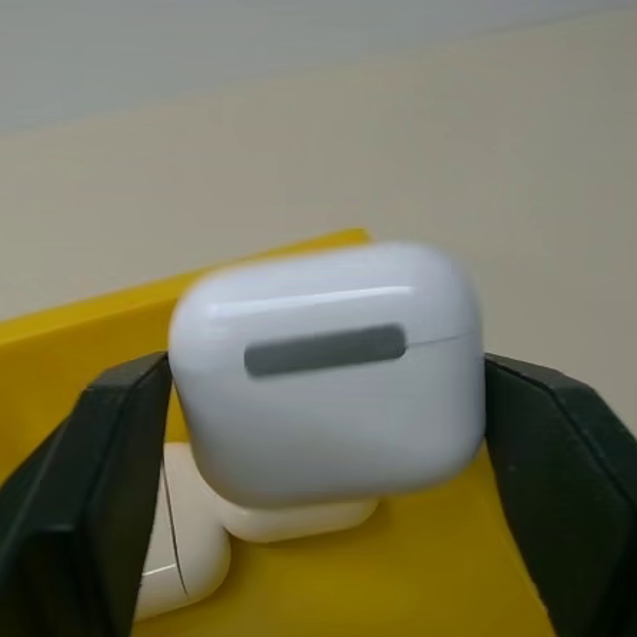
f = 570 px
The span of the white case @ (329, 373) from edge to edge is 47 mm.
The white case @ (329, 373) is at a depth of 86 mm.
